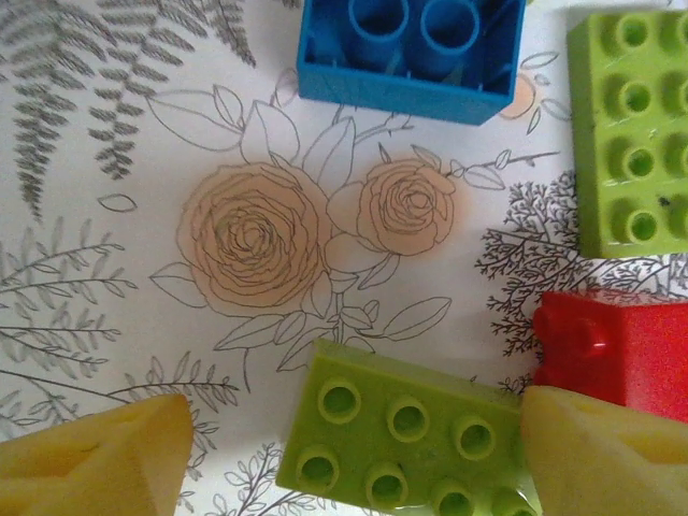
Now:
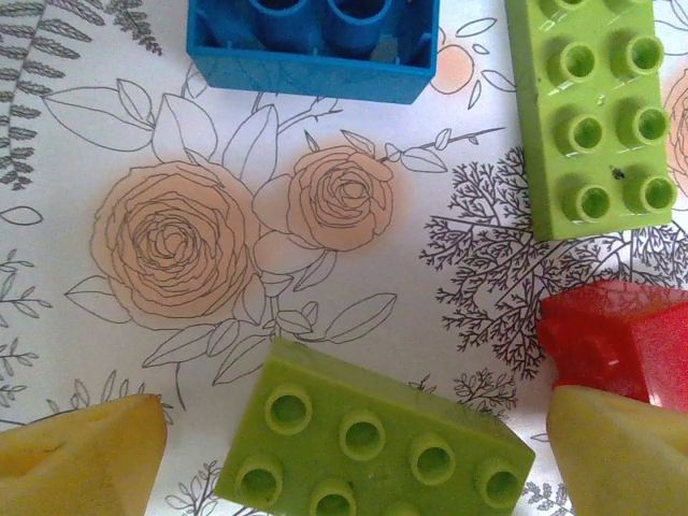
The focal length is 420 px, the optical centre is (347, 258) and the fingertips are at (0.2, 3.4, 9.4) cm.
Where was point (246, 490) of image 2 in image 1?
[306, 477]
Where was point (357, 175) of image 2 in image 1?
[423, 187]
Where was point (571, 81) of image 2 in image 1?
[627, 115]
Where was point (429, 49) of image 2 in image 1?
[509, 79]
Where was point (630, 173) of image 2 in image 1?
[675, 202]
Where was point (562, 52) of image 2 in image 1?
[621, 88]
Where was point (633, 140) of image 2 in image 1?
[680, 172]
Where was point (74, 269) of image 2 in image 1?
[160, 254]
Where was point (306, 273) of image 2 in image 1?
[371, 273]
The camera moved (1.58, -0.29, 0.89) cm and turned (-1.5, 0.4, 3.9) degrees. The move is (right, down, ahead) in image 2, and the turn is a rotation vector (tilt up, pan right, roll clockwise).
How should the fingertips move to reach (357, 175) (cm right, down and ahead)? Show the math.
Match in image 1: (423, 187)
Lens distortion: small
With the camera's turn undone = (423, 187) rotated by (1.5, -0.4, -3.9) degrees = (415, 171)
Disparity in x = 415 - 357 = 58 px
Pixels from centre = 415 - 347 = 68 px
Depth = (focal length × move right - pixels from centre × move ahead) / disparity = (420 × 1.58 - 68 × 0.89) / 58 = (663.6 - 60.52) / 58 = 603.08 / 58 = 10.4 cm
Right of the camera = (x - centre x) × depth / focal length = (357 - 347) × 10.4 / 420 = 0.2 cm
Down from the camera = (y - centre y) × depth / focal length = (175 - 258) × 10.4 / 420 = -2.1 cm
From the fingertips = (right, down, depth) - fingertips = (0.2, -2.1, 10.4) - (0.2, 3.4, 9.4) = (0.0, -5.5, 1.0) cm
Between the fingers? no
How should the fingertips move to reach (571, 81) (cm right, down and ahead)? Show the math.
Match in image 1: (627, 115)
Lens distortion: small
With the camera's turn undone = (627, 115) rotated by (1.5, -0.4, -3.9) degrees = (615, 85)
Disparity in x = 615 - 571 = 44 px
Pixels from centre = 615 - 347 = 268 px
Depth = (focal length × move right - pixels from centre × move ahead) / disparity = (420 × 1.58 - 268 × 0.89) / 44 = (663.6 - 238.52) / 44 = 425.08 / 44 = 9.7 cm
Right of the camera = (x - centre x) × depth / focal length = (571 - 347) × 9.7 / 420 = 5.2 cm
Down from the camera = (y - centre y) × depth / focal length = (81 - 258) × 9.7 / 420 = -4.1 cm
From the fingertips = (right, down, depth) - fingertips = (5.2, -4.1, 9.7) - (0.2, 3.4, 9.4) = (5.0, -7.5, 0.3) cm
Between the fingers? no
